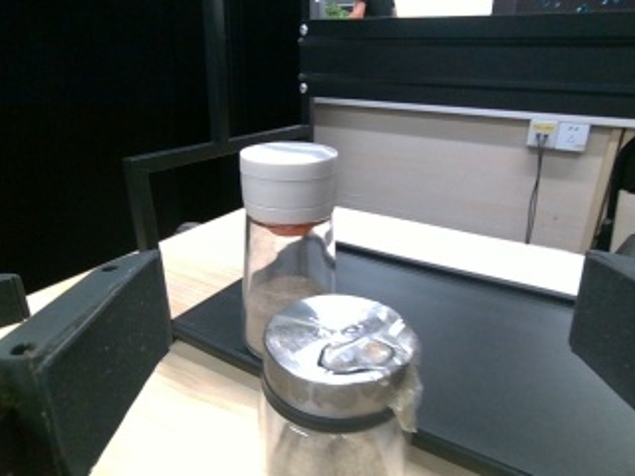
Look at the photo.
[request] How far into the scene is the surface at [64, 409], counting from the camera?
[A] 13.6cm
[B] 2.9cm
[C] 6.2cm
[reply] C
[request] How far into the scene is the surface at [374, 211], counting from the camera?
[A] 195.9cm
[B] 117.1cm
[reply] A
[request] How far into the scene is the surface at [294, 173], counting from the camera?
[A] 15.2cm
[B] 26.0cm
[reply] B
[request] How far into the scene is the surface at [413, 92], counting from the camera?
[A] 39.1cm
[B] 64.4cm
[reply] A
